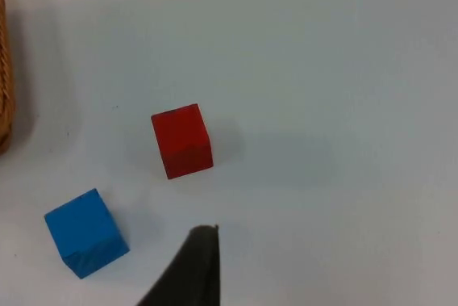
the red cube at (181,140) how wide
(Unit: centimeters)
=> 4.8 centimeters
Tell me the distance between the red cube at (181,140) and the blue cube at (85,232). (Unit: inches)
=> 4.6 inches
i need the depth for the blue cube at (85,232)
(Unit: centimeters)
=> That's 41.9 centimeters.
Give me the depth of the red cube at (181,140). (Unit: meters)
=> 0.469 meters from the camera.
